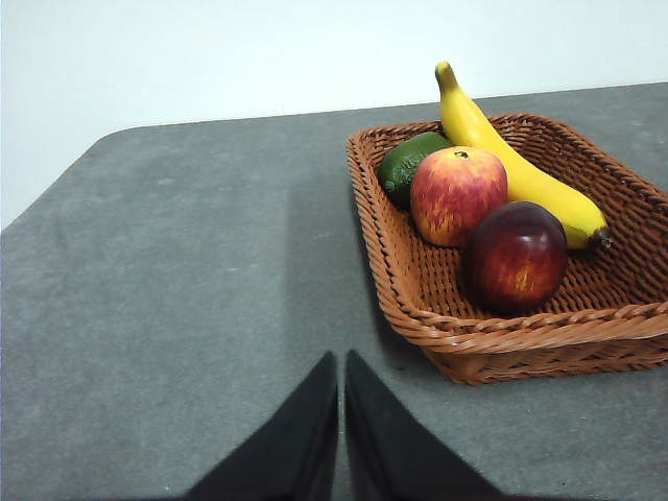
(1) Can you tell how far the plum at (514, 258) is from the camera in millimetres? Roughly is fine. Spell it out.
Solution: Two hundred sixty-four millimetres.
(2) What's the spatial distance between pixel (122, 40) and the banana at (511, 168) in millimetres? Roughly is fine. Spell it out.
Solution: Five hundred forty-three millimetres.
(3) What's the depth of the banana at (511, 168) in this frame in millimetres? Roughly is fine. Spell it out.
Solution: Three hundred sixty-six millimetres.
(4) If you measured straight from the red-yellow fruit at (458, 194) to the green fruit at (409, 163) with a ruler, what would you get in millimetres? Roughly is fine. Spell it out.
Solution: Seventy-five millimetres.
